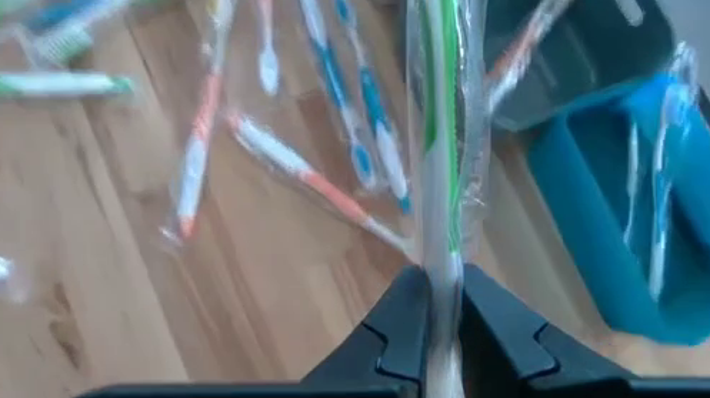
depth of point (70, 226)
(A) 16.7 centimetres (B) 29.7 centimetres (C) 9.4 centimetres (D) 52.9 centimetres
(B) 29.7 centimetres
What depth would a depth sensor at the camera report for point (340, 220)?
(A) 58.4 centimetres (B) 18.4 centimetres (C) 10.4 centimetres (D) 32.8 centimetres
(D) 32.8 centimetres
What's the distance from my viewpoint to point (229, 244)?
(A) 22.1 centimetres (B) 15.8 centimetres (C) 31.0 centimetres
(C) 31.0 centimetres
